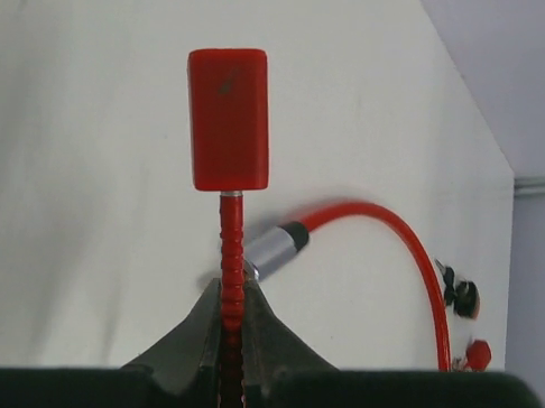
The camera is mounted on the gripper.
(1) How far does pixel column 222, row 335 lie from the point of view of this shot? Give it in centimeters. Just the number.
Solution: 9.8
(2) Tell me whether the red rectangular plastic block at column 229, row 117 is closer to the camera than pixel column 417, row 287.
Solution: yes
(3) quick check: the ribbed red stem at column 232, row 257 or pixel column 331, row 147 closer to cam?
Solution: ribbed red stem at column 232, row 257
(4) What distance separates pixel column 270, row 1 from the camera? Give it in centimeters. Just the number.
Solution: 30.8
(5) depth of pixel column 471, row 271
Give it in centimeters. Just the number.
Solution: 63.1
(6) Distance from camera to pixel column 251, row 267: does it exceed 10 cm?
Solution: yes
